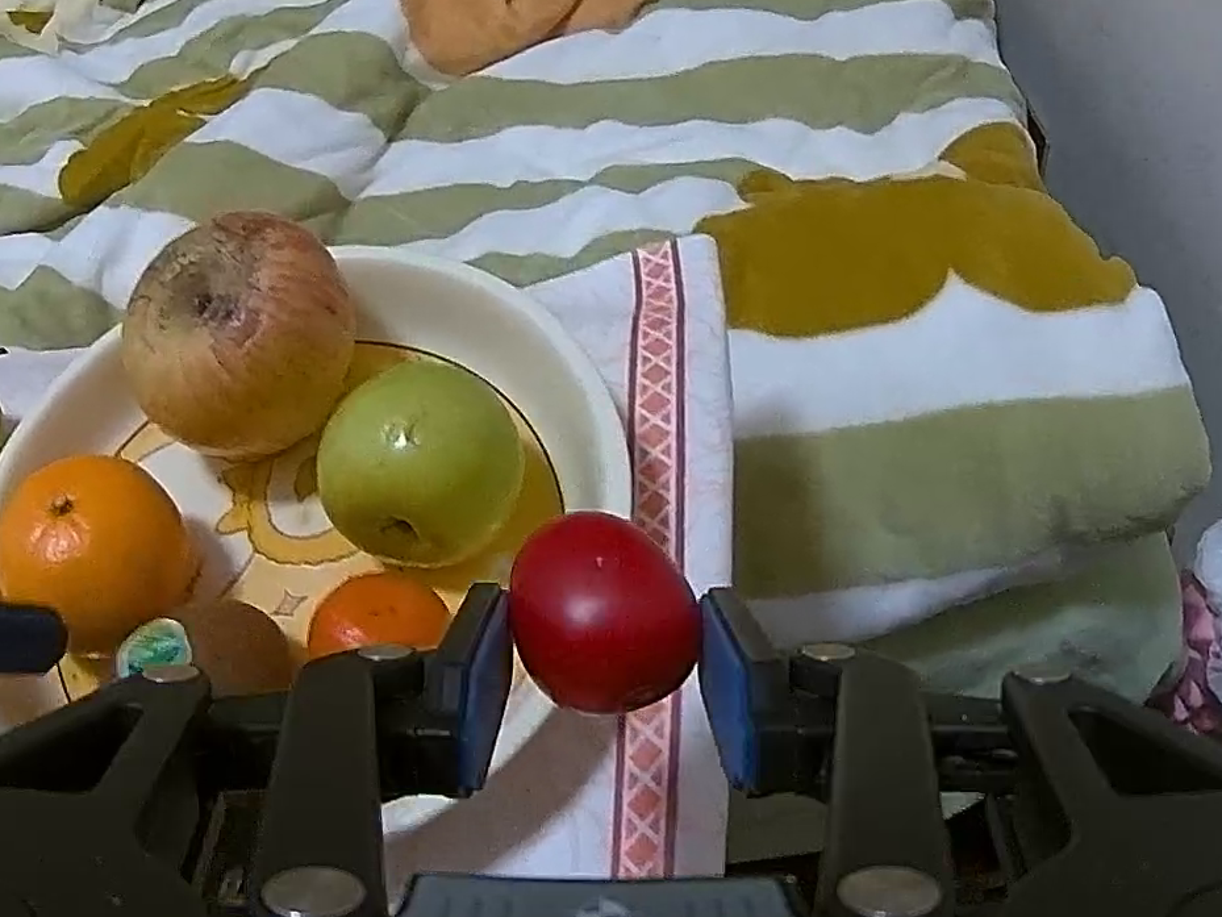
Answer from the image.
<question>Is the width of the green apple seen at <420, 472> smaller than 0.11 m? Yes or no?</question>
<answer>Yes.</answer>
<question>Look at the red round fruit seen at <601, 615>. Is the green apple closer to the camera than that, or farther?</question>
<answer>Farther.</answer>
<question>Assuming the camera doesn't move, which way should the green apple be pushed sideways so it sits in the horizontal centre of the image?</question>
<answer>Right.</answer>
